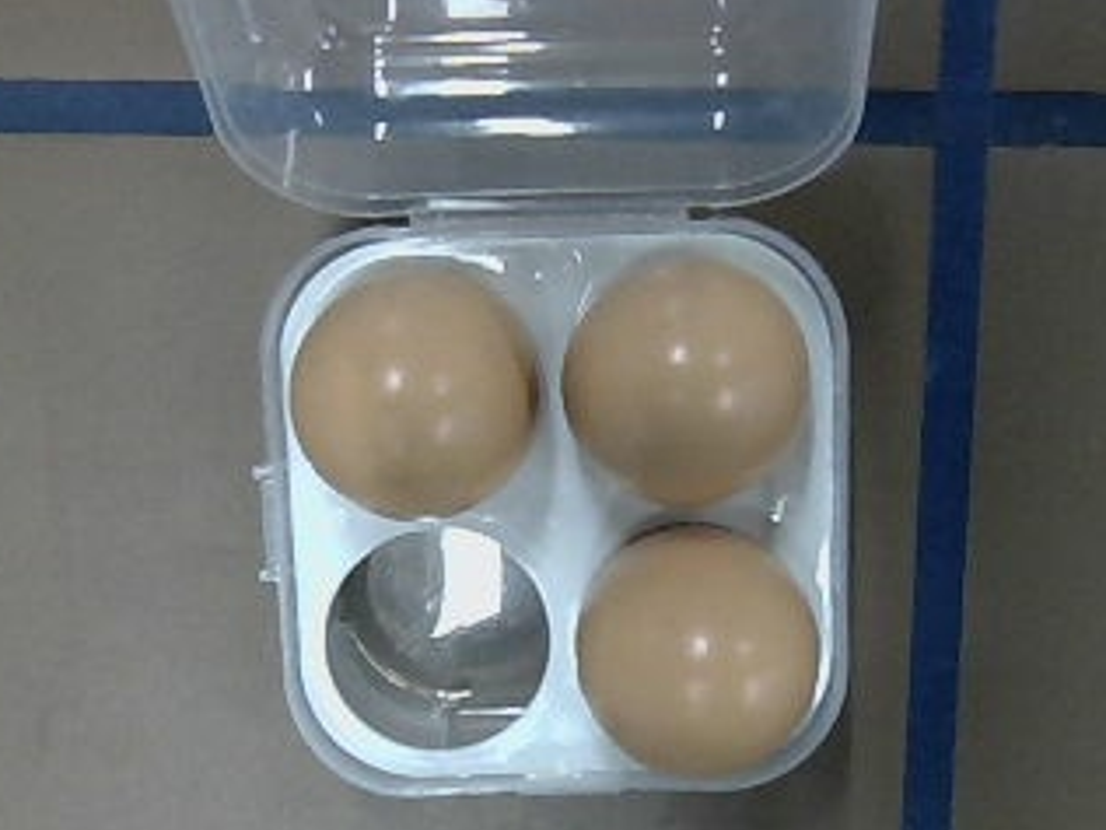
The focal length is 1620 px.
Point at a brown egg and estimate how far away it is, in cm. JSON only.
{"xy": [701, 646], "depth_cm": 26.8}
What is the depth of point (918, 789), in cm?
33.2
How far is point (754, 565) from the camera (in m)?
0.277
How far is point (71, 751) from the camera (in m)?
0.332
